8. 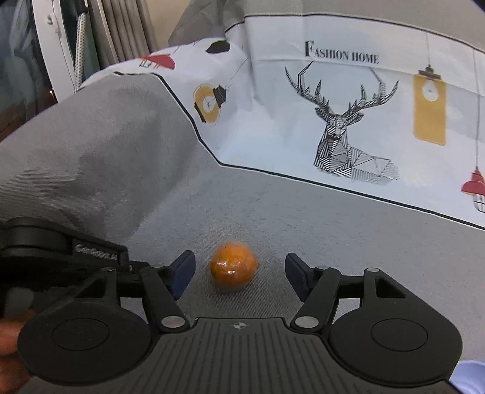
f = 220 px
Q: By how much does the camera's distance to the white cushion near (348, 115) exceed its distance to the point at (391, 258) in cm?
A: approximately 12.7cm
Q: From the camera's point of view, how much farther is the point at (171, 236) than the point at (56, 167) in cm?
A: approximately 8.3cm
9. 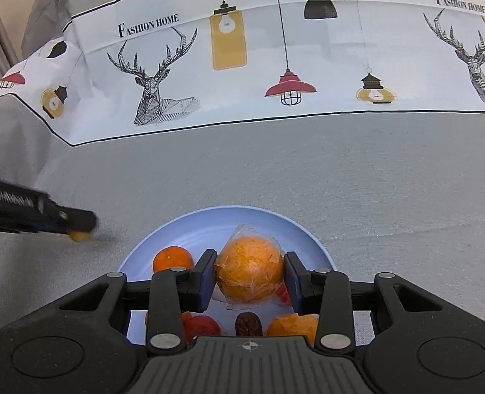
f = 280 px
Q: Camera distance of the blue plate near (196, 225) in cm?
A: approximately 28.1cm
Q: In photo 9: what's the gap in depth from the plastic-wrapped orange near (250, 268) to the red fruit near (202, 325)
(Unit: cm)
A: approximately 6.8cm
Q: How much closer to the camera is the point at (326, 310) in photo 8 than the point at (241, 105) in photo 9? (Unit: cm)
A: 38.4cm
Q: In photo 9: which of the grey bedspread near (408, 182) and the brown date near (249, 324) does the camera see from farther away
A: the grey bedspread
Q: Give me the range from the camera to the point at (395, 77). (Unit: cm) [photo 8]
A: approximately 25.6cm
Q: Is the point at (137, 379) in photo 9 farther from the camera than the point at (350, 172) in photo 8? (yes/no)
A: no
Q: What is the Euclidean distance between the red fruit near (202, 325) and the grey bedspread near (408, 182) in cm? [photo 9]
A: approximately 25.7cm
